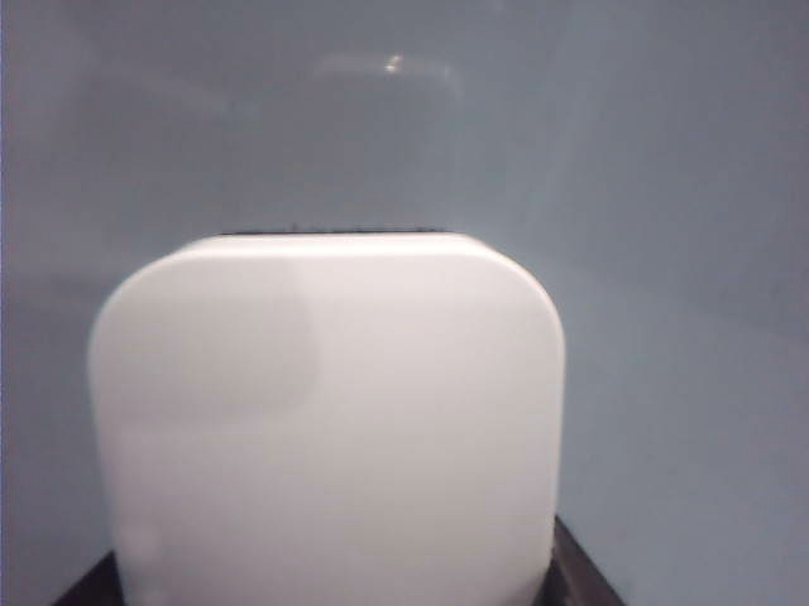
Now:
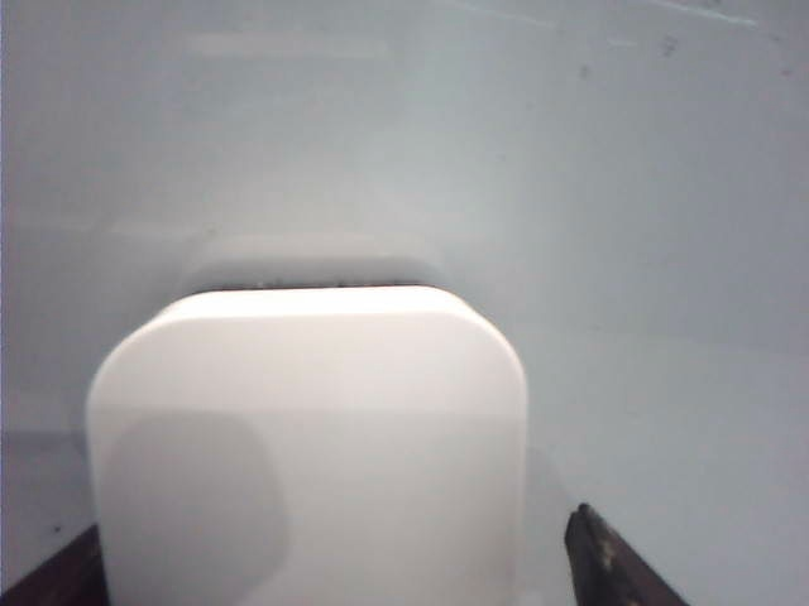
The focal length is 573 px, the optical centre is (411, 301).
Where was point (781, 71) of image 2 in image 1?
out of view
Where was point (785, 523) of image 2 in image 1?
[767, 548]
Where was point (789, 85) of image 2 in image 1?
out of view
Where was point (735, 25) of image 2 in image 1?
out of view
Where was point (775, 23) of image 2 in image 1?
out of view
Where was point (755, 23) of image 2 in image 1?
out of view
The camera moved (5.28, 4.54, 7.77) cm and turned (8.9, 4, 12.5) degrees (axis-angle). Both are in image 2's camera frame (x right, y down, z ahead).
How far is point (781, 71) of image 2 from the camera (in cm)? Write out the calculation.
In image 1: out of view, so can't triangulate
Estimated depth ≈ 10.8 cm
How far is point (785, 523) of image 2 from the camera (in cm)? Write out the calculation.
In image 1: (767, 548)
Lens distortion: small
Corrected for the turn = (767, 548) rotated by (-8.9, -4, -12.5) degrees = (792, 563)
Disparity in y = 563 - 523 = 40 px
Pixels from centre = 563 - 301 = 262 px
Depth = (focal length × move down - pixels from centre × move ahead) / disparity = (573 × 4.54 - 262 × 7.77) / 40 = (2601.42 - 2035.74) / 40 = 565.68 / 40 = 14.1 cm
